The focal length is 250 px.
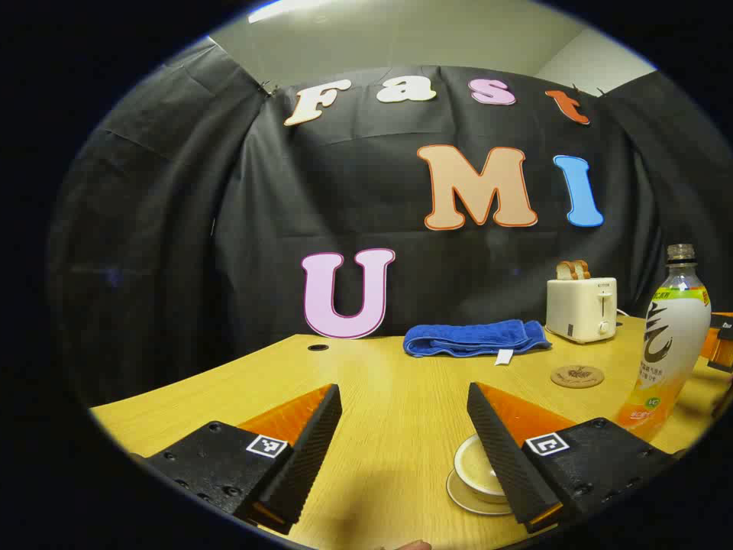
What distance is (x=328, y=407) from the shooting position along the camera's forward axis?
0.375ft

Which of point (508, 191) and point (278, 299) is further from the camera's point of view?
point (278, 299)

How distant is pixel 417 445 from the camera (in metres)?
0.177

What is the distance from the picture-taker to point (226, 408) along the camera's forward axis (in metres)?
0.231

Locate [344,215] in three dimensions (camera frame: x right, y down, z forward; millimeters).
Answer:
(-70, -207, 728)

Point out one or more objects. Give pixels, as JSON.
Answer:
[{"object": "teacup", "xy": [479, 470]}]

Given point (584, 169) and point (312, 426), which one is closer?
point (312, 426)

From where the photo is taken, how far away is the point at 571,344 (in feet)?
1.225

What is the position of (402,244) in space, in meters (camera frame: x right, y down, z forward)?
(0.103, -0.099, 0.689)

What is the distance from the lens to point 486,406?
0.327 feet

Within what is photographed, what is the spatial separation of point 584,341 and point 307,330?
757mm

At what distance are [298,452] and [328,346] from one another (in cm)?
55.5

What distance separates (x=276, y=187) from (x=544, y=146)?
953 mm

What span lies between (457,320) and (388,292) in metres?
0.223

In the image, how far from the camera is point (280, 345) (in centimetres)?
59.3

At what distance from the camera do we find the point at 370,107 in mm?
709

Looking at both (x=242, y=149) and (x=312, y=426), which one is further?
(x=242, y=149)

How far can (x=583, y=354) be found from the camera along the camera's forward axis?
0.301m
